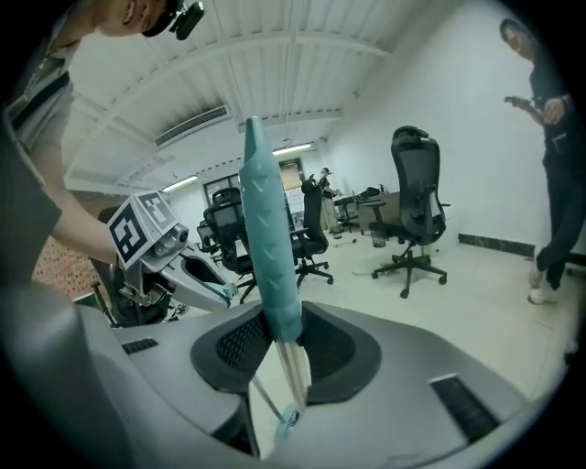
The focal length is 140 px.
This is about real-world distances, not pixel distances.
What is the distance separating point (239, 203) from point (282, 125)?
7.903ft

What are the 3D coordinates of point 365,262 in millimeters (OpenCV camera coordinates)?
(929, 368, 1545)

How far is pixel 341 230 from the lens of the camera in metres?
3.336

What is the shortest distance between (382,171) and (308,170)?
2476 millimetres

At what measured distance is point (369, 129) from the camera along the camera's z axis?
6.502 ft

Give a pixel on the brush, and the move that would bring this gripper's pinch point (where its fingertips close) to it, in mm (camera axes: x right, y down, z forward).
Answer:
(270, 239), offset (-5, -49, -24)

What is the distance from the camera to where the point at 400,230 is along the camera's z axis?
0.818m

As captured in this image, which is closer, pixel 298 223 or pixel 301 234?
pixel 301 234

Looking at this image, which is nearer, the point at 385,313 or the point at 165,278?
the point at 165,278

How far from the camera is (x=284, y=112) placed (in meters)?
2.284

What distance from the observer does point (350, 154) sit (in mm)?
2822

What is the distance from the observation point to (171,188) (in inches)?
118.49

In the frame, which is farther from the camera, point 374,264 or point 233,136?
point 233,136

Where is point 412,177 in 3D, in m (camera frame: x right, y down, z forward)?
(0.781, -0.351, 0.673)

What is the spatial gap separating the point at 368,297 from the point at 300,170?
420.6cm

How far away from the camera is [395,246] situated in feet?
5.469

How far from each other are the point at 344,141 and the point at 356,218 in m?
1.878

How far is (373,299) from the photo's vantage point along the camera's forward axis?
91.4cm
